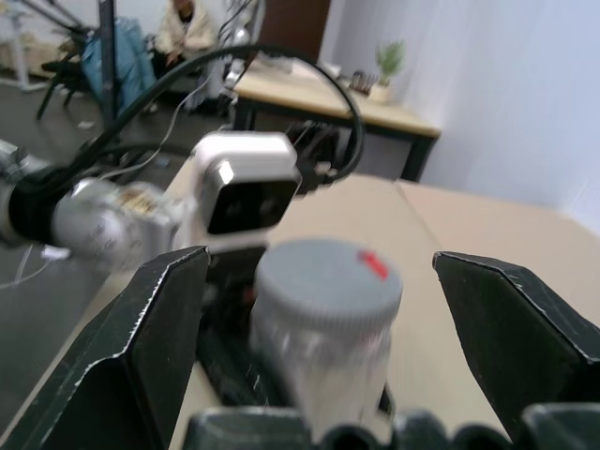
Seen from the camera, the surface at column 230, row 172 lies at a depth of 15.6 cm.
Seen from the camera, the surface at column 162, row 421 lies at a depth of 6.7 cm.
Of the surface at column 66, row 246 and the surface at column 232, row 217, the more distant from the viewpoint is the surface at column 66, row 246.
